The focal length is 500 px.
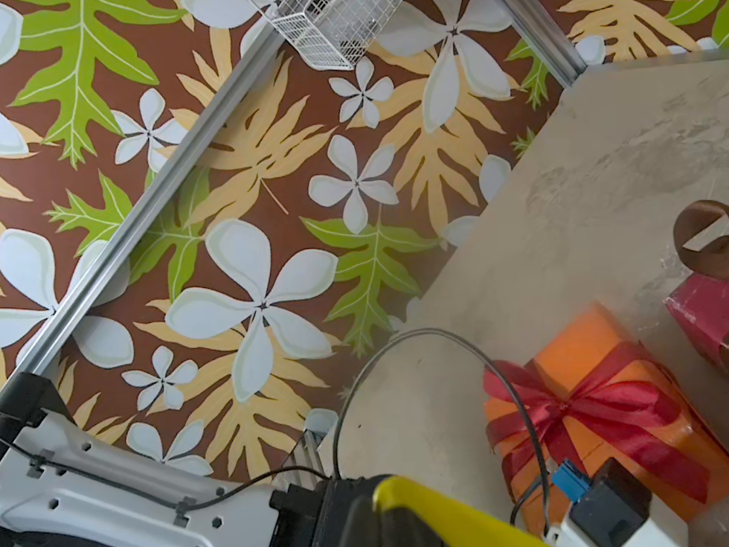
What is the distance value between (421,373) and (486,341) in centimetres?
11.6

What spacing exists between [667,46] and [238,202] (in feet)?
2.087

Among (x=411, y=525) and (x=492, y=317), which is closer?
(x=411, y=525)

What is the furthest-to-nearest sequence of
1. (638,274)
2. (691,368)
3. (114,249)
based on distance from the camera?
(114,249) > (638,274) > (691,368)

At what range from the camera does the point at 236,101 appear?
0.674 m

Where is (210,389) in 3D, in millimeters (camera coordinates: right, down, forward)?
(-239, 166, 800)

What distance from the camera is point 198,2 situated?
0.652 meters

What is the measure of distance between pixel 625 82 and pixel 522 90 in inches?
7.46

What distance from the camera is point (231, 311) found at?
77.8cm

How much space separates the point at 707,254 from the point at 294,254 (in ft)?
1.829

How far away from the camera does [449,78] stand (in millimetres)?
789

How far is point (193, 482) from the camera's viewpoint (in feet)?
1.134

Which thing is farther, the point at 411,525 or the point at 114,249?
the point at 114,249

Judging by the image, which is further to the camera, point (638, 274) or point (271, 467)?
point (271, 467)

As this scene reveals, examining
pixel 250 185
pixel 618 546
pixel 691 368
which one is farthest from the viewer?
pixel 250 185

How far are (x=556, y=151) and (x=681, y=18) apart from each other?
0.211 metres

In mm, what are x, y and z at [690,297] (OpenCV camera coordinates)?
(237, 15, 359)

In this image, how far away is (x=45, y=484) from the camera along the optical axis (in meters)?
0.323

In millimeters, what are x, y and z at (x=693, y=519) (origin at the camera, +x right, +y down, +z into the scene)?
(234, 162, 361)

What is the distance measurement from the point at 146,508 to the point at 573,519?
0.257m

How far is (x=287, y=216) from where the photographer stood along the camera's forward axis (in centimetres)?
76.7

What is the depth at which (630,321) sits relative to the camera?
48.2cm

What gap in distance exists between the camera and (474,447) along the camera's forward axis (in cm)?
56.0
